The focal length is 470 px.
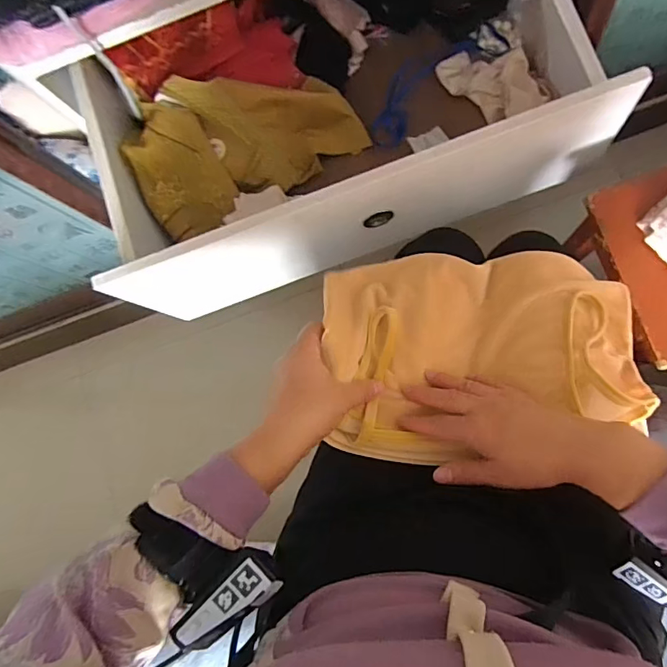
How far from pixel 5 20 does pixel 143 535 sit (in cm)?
51.6

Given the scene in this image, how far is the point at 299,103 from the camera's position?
640mm

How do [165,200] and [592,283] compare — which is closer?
[592,283]

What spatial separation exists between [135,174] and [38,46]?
147 mm

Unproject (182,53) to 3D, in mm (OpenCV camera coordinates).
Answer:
(-181, -350, 649)

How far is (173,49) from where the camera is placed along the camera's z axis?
66.3cm

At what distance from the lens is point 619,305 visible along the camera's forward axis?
1.405 feet

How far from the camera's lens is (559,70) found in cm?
55.8

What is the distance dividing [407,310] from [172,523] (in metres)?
0.265

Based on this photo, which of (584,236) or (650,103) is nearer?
(584,236)

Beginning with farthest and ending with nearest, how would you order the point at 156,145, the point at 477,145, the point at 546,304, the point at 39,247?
the point at 39,247 > the point at 156,145 > the point at 477,145 > the point at 546,304

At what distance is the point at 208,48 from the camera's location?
640 millimetres

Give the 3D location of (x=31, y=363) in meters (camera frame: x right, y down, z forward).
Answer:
(-0.641, 0.071, 1.143)

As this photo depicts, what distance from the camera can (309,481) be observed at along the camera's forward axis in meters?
0.470

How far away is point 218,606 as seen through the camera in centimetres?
31.0

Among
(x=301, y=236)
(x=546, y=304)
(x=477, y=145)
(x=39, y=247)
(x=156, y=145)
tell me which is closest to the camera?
(x=546, y=304)

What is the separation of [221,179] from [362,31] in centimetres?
28.5

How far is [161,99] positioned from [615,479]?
646 mm

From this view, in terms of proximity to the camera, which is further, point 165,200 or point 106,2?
point 165,200

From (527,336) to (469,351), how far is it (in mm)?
56

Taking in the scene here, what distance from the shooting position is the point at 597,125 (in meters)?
0.508

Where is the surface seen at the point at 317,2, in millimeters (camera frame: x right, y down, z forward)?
(-12, -447, 675)

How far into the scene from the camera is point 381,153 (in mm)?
671
